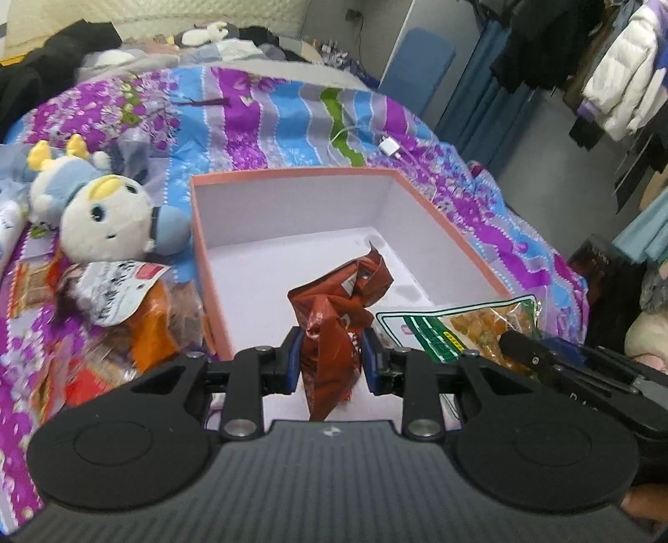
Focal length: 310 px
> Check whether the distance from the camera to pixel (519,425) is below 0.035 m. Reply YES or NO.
NO
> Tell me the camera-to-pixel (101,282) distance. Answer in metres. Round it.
Approximately 0.26 m
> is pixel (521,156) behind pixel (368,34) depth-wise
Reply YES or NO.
YES
